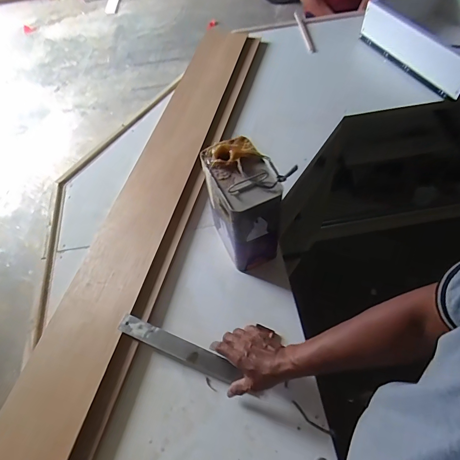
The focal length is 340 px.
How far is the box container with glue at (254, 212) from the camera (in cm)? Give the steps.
Edges: (243, 136), (243, 272)
Real size ≈ 28.9 cm
Apparent size = 272 - 136 = 136 px
Depth = focal length * real size / apparent size = 340 * 28.9 / 136 = 72.2 cm
